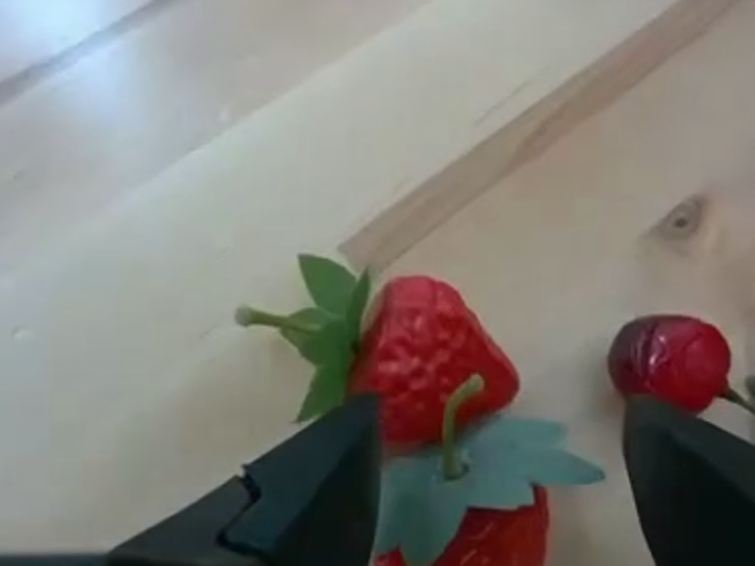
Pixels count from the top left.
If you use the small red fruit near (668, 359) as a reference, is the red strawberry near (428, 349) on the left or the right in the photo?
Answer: Left
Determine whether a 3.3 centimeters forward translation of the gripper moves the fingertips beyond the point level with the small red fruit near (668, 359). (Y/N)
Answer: Y
